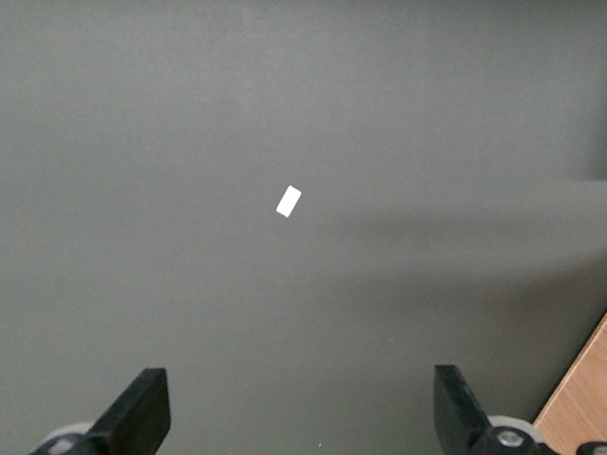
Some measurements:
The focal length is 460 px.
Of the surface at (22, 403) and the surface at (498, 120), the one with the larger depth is the surface at (22, 403).
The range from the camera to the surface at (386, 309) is 60 centimeters.
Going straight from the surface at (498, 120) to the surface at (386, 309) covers 27 centimeters.
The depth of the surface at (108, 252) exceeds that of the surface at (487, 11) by 10 centimeters.
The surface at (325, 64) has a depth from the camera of 52 centimeters.
